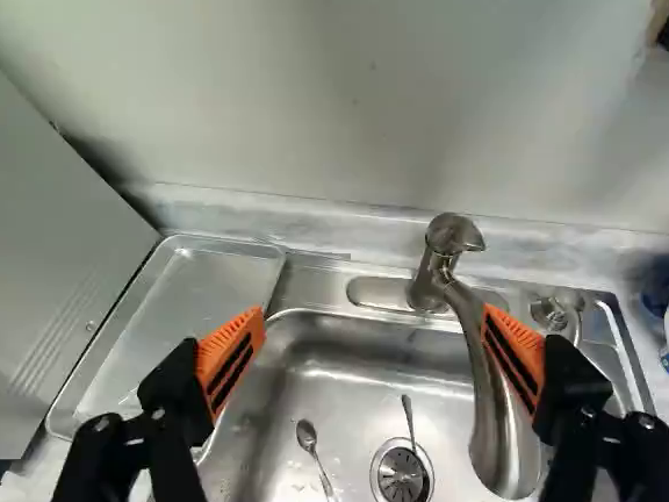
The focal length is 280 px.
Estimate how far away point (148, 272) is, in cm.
47.0
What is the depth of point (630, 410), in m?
0.360
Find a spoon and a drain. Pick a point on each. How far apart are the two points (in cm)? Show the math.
Spoon: at (307, 437), depth ≈ 52.7 cm
Drain: at (400, 472), depth ≈ 50.6 cm
Offset in the image plane ≈ 18.2 cm
Depth offset = 52.7 - 50.6 = 2.1 cm
Total distance = sqrt(offset in the image plane^2 + depth offset^2) = sqrt(18.2^2 + 2.1^2) = 18.3 cm
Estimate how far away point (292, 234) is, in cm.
49.6
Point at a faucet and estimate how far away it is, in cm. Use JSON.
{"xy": [451, 236], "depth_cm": 30.4}
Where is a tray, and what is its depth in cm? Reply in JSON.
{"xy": [195, 282], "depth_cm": 47.9}
